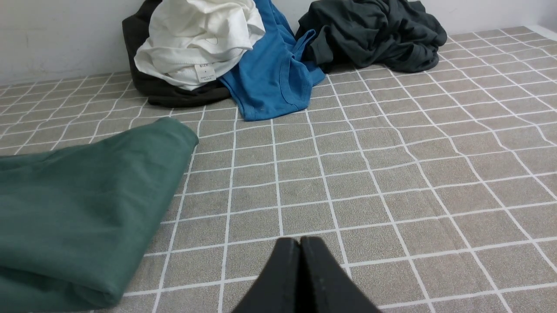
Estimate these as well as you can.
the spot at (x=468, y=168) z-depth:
39.3 cm
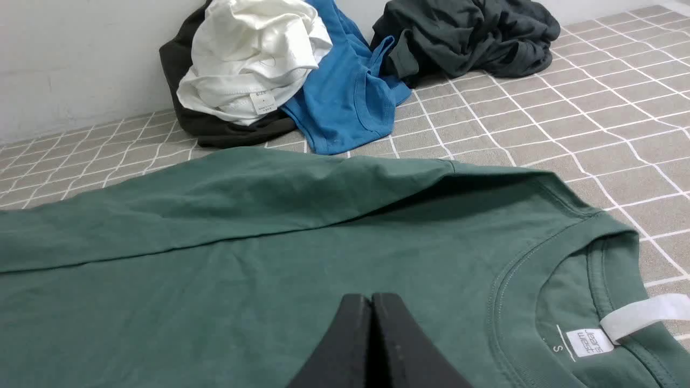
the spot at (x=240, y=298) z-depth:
37.1 cm
